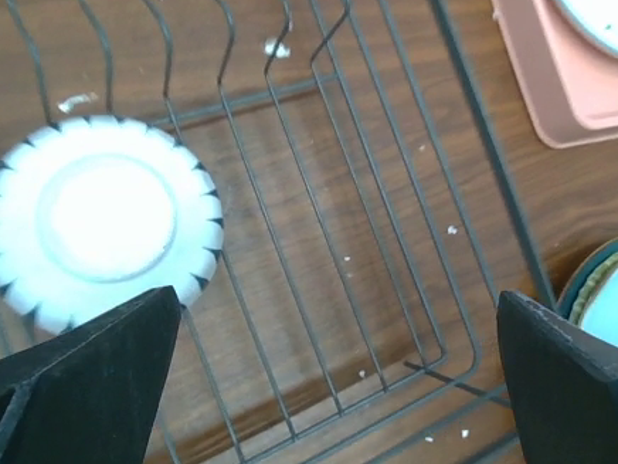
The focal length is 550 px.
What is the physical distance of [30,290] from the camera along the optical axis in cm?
24.7

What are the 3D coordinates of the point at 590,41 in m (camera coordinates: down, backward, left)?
(-0.153, -0.416, -0.226)

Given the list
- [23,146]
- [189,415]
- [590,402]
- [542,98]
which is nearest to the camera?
[590,402]

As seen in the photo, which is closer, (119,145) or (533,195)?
(119,145)

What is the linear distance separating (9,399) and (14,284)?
0.602 ft

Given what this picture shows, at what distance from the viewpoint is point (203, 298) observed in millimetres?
331

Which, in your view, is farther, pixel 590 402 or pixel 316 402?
pixel 316 402

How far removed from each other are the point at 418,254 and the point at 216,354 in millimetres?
146

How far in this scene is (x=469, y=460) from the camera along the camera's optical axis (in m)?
0.368

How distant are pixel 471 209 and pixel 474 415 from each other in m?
0.143

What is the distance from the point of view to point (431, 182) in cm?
38.3

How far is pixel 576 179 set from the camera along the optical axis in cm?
42.1

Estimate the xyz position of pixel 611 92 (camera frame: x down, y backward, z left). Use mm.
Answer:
(-112, -419, -245)

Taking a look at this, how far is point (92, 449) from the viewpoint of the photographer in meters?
0.108

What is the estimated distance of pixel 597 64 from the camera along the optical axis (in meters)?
0.418

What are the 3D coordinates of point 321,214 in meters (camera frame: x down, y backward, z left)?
(-0.011, -0.355, -0.008)

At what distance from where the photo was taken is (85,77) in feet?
1.068

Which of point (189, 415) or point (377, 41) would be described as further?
point (377, 41)

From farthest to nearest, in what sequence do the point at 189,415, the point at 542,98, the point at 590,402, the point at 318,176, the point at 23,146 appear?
1. the point at 542,98
2. the point at 318,176
3. the point at 189,415
4. the point at 23,146
5. the point at 590,402

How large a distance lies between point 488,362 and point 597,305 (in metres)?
0.084

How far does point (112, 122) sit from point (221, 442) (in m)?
0.185

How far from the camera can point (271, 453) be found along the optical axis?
0.330 metres

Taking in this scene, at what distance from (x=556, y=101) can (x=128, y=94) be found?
0.964 feet
